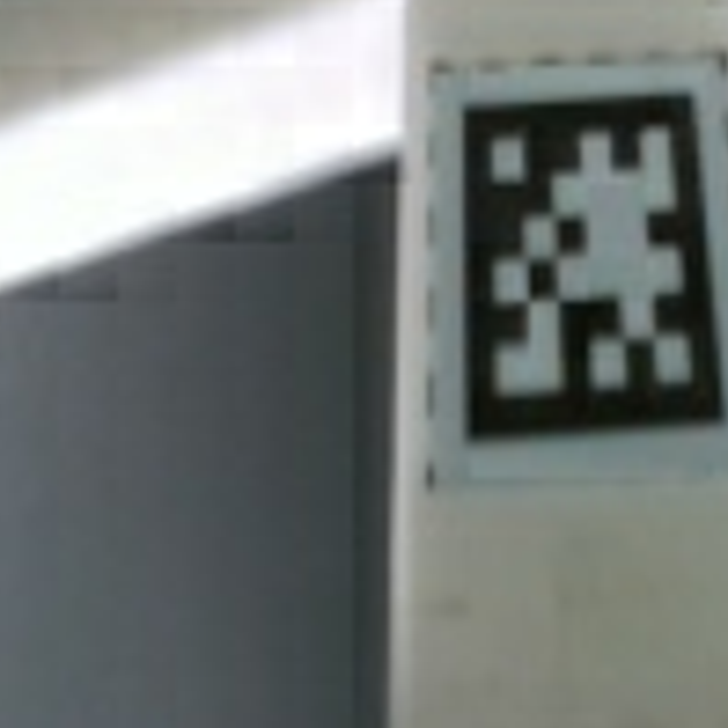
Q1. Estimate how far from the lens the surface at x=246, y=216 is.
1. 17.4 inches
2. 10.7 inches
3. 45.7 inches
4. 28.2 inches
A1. 2

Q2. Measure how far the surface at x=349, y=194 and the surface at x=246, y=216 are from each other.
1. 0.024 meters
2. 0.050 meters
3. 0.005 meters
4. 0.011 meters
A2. 1

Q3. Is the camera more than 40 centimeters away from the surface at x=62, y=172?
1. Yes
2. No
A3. 2

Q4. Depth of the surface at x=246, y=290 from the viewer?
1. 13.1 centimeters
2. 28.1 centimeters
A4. 2

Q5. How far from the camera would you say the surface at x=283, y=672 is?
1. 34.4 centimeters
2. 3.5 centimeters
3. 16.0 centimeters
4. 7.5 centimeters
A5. 1

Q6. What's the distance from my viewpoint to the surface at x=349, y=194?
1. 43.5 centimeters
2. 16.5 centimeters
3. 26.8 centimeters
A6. 3

